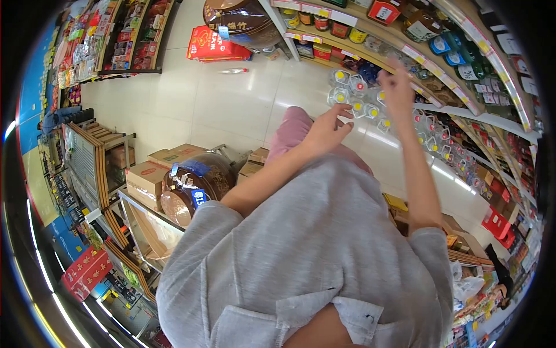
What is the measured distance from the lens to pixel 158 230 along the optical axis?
125.9 centimetres

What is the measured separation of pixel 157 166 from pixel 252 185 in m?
1.222

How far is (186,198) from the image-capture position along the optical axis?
915 millimetres

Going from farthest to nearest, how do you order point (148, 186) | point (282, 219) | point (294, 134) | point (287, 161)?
point (148, 186) → point (294, 134) → point (287, 161) → point (282, 219)

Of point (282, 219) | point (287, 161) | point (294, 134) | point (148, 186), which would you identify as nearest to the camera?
point (282, 219)

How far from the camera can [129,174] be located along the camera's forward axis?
3.368ft

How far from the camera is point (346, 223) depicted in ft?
0.926

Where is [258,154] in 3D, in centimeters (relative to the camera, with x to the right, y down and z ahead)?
(-14.4, -19.6, 146.1)

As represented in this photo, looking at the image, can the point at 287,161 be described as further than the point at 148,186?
No

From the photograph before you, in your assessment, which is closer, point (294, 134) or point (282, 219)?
point (282, 219)

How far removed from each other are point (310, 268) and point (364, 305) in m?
0.086

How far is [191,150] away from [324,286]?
6.017 feet

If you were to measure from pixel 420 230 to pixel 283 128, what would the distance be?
24.80 inches

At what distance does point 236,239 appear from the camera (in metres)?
0.245

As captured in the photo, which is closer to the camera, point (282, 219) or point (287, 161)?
point (282, 219)

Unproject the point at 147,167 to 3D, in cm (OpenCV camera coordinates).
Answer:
(-101.9, -8.7, 115.1)

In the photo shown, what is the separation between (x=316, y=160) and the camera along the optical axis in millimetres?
451

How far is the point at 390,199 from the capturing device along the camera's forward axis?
1.384 meters

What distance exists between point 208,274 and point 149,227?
1519 mm

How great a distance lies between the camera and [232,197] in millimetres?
381

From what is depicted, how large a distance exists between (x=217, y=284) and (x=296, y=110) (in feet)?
2.594

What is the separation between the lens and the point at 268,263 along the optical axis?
20.2 cm

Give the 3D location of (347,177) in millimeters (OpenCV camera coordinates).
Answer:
(166, -1, 395)
